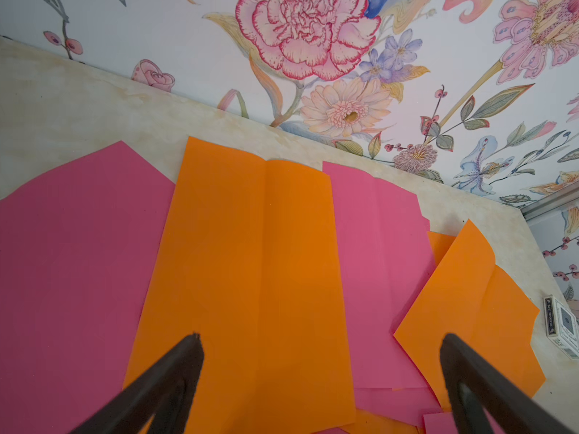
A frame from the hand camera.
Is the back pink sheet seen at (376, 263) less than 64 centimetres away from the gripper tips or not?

Yes.

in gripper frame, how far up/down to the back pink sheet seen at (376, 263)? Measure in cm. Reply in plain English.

Move 13.8 centimetres down.

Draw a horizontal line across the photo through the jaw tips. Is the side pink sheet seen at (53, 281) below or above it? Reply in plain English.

In the photo, the side pink sheet seen at (53, 281) is above the jaw tips.

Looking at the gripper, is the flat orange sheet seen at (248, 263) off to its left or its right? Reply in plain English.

Left for the flat orange sheet seen at (248, 263).

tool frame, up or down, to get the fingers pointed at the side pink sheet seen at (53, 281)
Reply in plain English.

Go down.

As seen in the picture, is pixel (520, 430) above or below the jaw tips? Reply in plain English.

In the picture, pixel (520, 430) is below the jaw tips.

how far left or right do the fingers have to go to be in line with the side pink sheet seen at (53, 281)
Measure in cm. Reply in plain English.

My estimate is 22.1 centimetres to the left.

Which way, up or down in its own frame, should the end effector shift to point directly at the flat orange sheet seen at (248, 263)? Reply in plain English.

You'd move down.

